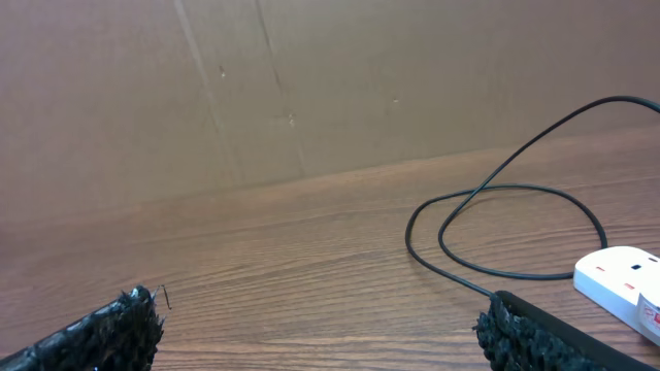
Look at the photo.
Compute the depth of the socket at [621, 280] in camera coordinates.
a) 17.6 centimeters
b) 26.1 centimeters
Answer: b)
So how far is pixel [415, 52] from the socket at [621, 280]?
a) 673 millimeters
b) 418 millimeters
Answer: b)
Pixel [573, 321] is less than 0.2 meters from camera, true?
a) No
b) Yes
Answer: a)
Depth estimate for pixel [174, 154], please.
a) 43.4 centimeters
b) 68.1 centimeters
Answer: b)
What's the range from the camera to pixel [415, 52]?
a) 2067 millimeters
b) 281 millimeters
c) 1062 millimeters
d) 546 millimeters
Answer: d)
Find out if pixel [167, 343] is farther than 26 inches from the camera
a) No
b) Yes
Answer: a)
